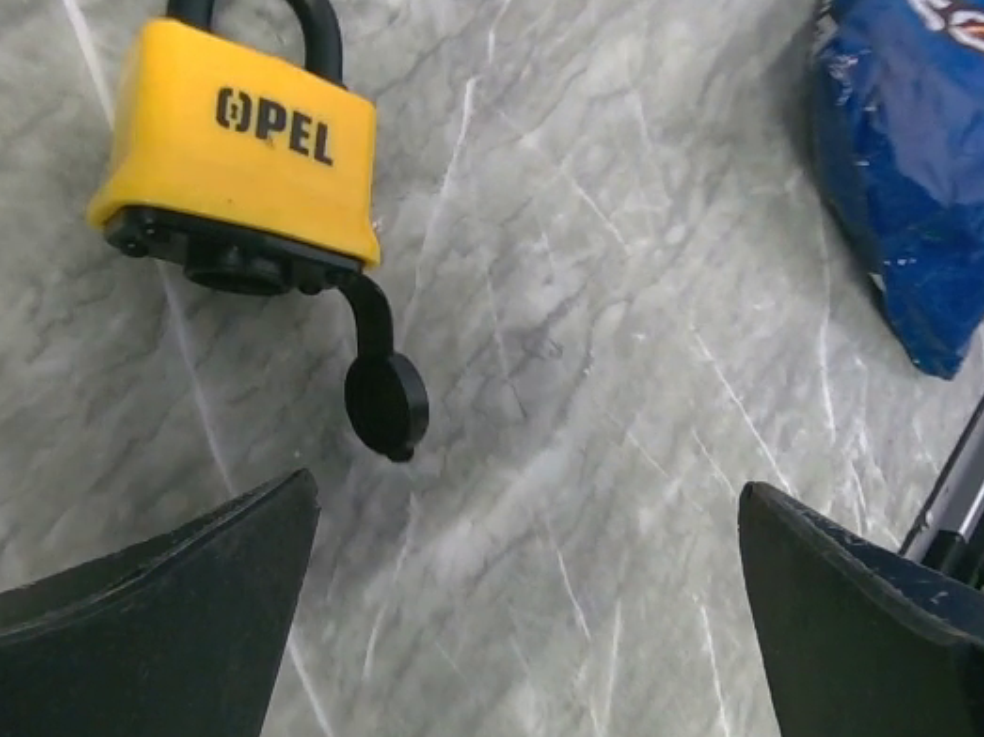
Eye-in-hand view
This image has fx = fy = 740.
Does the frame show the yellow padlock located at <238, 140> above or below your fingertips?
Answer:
above
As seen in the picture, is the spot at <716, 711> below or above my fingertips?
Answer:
below
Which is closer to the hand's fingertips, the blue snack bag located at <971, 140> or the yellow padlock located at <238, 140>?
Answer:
the yellow padlock
